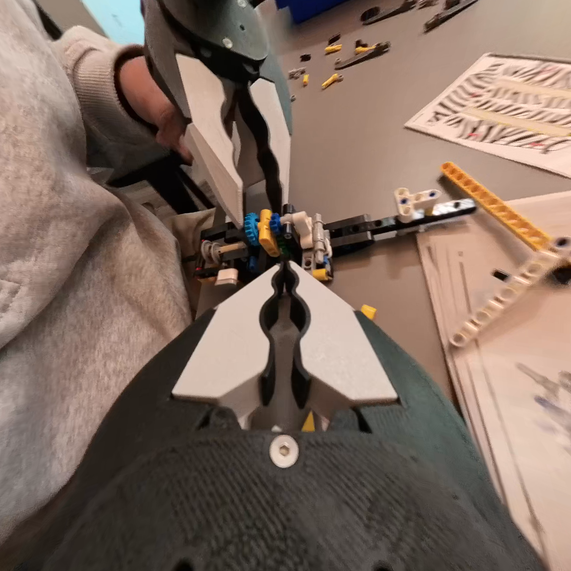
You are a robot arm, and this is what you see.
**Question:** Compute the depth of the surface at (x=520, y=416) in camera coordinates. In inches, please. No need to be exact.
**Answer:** 4 in

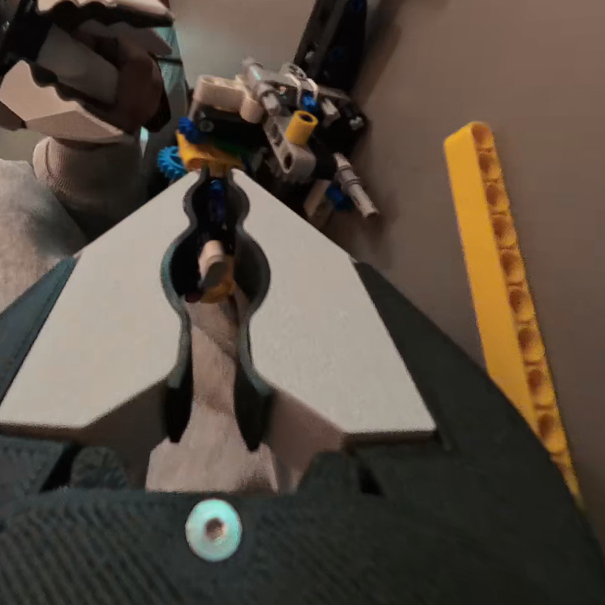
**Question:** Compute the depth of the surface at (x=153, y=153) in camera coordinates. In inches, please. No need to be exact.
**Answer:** 15 in

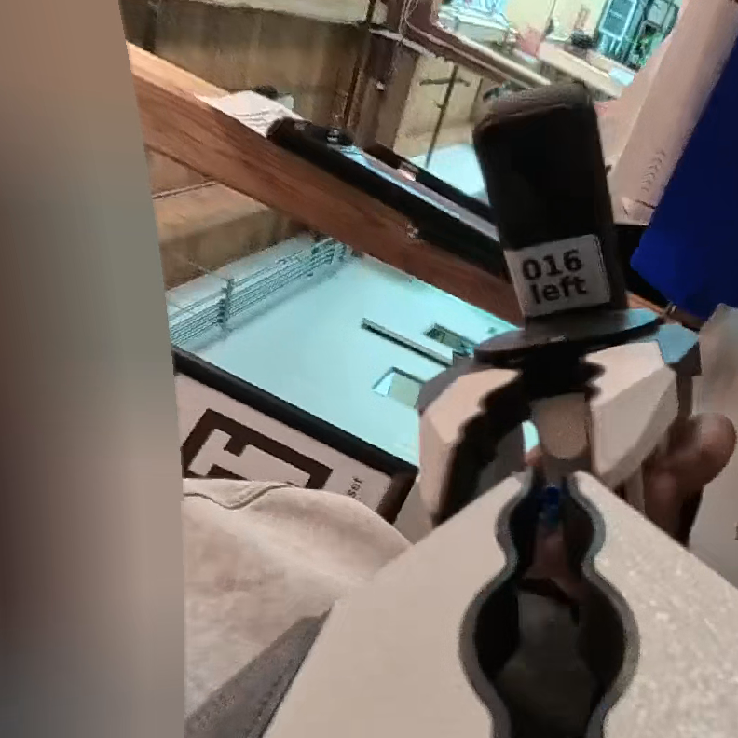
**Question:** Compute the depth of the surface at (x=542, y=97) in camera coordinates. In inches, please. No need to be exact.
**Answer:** 11 in

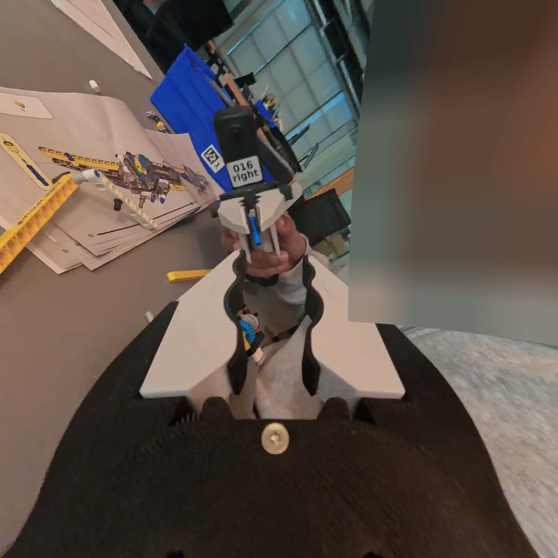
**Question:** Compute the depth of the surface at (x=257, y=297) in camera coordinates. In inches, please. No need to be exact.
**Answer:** 15 in

